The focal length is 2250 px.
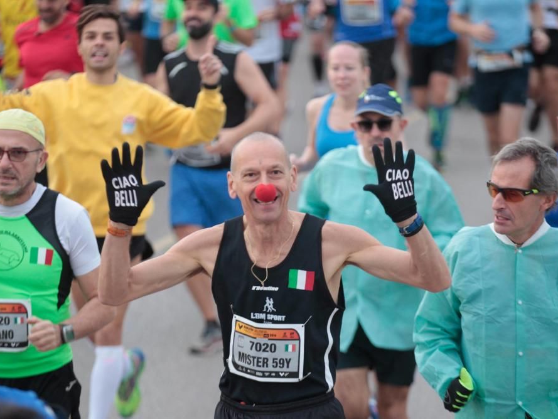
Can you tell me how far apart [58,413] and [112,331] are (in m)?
3.31

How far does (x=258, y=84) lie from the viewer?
1514 centimetres

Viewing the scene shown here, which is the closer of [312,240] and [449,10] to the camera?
[312,240]

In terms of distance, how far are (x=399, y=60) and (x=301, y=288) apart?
88.4 ft

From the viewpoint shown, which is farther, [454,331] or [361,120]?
[361,120]

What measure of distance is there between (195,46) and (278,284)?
7064mm

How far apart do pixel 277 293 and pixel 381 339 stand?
2.91m

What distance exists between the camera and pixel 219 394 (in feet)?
46.1

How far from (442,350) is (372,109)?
2844mm

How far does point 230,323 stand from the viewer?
859cm

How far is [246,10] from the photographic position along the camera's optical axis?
19375mm

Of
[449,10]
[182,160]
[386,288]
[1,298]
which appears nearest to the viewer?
[1,298]

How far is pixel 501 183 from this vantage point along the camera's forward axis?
28.5ft

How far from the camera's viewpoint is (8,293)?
31.2 ft

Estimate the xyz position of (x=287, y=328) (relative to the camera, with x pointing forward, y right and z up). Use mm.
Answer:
(8391, 33, -445)

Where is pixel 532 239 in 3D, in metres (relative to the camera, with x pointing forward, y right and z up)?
(8.64, 0.97, -0.11)

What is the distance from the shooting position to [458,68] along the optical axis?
27.8 m

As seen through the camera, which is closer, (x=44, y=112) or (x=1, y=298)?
(x=1, y=298)

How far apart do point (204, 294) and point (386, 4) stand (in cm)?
775

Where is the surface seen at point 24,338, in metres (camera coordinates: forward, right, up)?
(9.57, -1.08, -0.55)

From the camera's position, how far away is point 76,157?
1242cm

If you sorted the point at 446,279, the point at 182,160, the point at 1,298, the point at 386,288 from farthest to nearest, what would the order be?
the point at 182,160, the point at 386,288, the point at 1,298, the point at 446,279

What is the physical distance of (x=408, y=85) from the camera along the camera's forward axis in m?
29.3
